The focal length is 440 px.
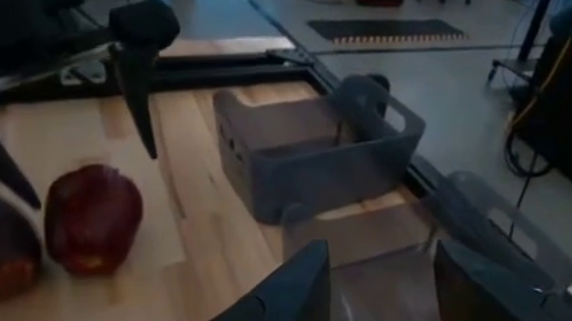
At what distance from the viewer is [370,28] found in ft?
11.737

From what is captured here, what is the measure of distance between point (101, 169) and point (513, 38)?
4.309m

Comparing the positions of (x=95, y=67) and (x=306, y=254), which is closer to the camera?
(x=306, y=254)

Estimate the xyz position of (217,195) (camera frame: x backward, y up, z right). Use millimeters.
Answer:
(-447, -36, -66)

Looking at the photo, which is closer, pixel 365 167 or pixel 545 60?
pixel 365 167

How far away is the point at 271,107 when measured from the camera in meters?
0.515

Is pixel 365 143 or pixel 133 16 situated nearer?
pixel 133 16

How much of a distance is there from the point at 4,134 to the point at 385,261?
0.415 metres

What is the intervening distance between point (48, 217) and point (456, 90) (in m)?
2.993

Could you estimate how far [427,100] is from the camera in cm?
276.6

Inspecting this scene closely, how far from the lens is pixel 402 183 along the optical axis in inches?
19.11

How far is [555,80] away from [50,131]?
2486 mm

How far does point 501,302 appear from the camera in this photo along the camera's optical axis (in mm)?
67

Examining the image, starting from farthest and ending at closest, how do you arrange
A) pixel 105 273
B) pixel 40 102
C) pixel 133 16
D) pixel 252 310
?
pixel 40 102 > pixel 105 273 > pixel 133 16 > pixel 252 310

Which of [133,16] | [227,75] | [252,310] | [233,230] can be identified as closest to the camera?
[252,310]

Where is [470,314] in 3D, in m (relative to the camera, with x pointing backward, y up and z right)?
(-0.078, -0.029, 0.035)

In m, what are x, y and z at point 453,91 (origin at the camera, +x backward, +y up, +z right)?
(-2.924, 0.480, 1.162)

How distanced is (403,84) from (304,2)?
4.739ft

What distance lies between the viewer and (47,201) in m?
0.351

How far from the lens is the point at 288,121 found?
20.94 inches

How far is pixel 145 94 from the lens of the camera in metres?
0.326

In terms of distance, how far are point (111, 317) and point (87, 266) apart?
42 millimetres

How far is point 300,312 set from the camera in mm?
69
